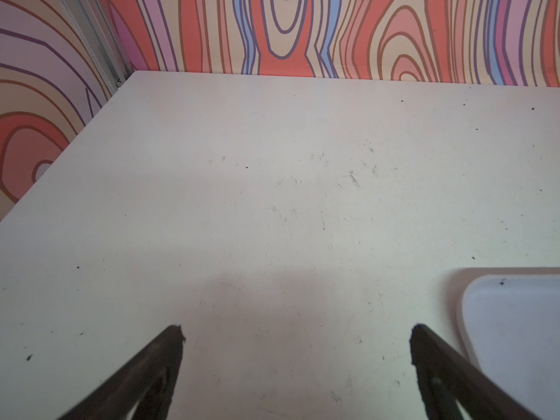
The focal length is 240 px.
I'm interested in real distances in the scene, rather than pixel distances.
**How much distance lies between point <485, 45> and point <307, 309>, point to point? A rough figure will do.**
0.47 m

**How far is point <390, 142> located from point <545, 358>? A rough figure will do.**
0.21 m

**From this vantage point, how far off is point <321, 141>? A rough figure will do.**
0.27 m

**Looking at this photo, what's the depth of point <213, 309>? A rough figure will do.**
0.17 m

**Depth of point <145, 294> from the viewer? A rough figure will do.**
0.17 m

**What is the direct line distance between point <321, 141> and point <213, 309>? A rough figure will do.**
0.20 m

**Which object has the greater depth, point <545, 358> or point <485, 45>?**
point <485, 45>

